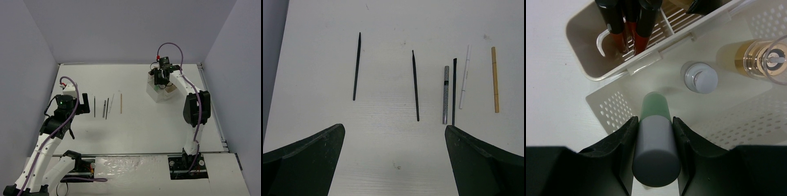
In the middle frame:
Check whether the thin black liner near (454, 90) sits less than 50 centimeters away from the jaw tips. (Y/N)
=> Y
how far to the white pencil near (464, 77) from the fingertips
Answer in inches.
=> 11.2 inches
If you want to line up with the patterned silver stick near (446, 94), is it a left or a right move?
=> right
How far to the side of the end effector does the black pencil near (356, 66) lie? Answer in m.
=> left: 0.094 meters
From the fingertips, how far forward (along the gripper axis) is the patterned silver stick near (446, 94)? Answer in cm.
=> 17.6 centimeters
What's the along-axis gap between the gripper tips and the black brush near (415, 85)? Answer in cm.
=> 19.4 centimeters
